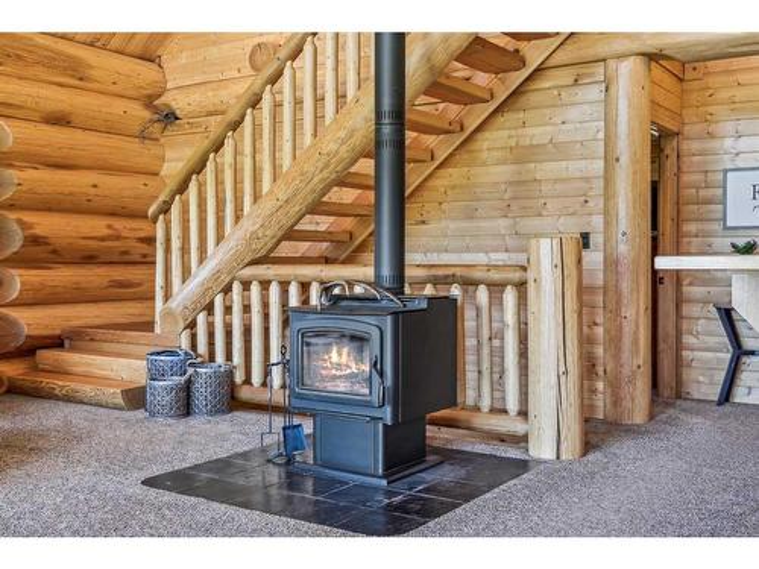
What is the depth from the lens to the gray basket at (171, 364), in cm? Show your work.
Edge pixels: (145, 361), (196, 359)
True size parallel to the image plane: about 31.3 cm
Size in pixels = sqrt((196 - 145)^2 + (361 - 359)^2) = 51 px
Focal length: about 910 px
Distance = focal length * true size / size in pixels = 910 * 31.3 / 51 = 558.5 cm
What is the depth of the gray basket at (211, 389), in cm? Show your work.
Edge pixels: (211, 362), (211, 416)
True size parallel to the image plane: about 32.6 cm
Size in pixels = 416 - 362 = 54 px
Distance = focal length * true size / size in pixels = 910 * 32.6 / 54 = 549.4 cm
